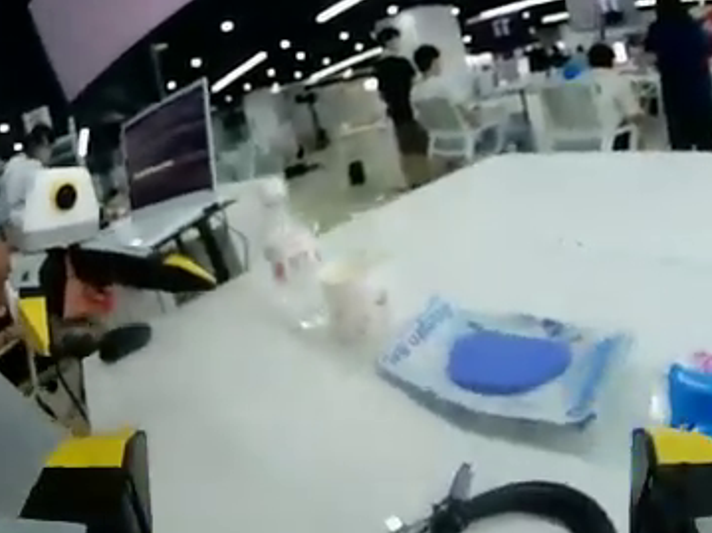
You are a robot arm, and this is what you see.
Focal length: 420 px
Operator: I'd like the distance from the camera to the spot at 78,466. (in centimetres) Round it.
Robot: 7 cm.
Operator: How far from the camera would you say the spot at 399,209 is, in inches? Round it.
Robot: 36 in.
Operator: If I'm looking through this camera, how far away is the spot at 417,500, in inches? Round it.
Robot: 9 in.
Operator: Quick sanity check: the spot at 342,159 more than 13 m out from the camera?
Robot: No.
